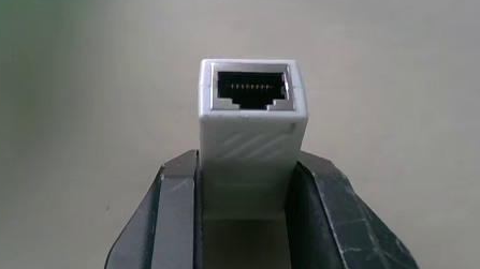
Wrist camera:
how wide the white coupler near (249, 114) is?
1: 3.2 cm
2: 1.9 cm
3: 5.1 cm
2
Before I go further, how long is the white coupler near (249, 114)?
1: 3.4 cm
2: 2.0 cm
1
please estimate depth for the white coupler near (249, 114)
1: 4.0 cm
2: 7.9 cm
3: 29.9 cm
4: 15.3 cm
2
